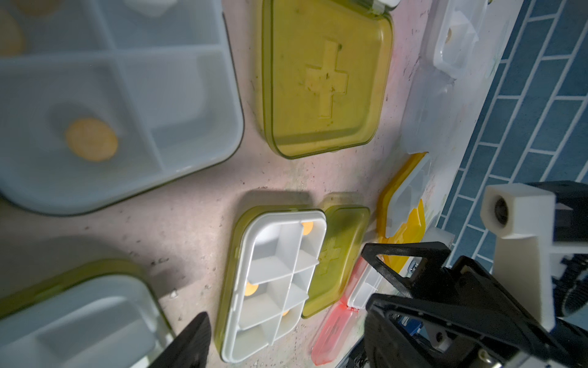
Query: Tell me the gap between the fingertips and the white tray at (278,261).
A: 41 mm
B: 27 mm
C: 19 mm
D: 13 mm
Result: A
